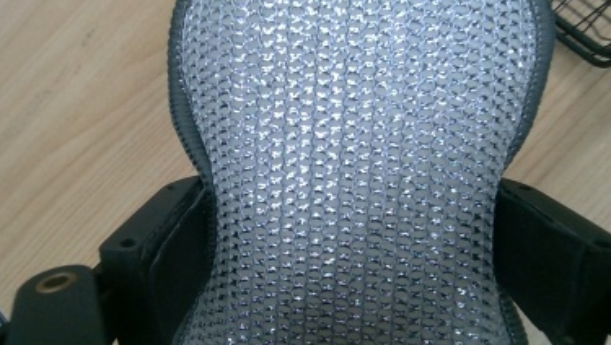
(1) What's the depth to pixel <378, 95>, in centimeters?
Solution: 8.0 centimeters
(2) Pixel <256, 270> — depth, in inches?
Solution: 3.3 inches
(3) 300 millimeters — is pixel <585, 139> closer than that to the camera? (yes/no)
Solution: Yes
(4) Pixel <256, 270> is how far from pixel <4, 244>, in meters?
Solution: 0.175 meters
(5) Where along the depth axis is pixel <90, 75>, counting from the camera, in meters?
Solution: 0.182 meters
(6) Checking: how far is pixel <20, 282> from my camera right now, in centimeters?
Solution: 17.6 centimeters
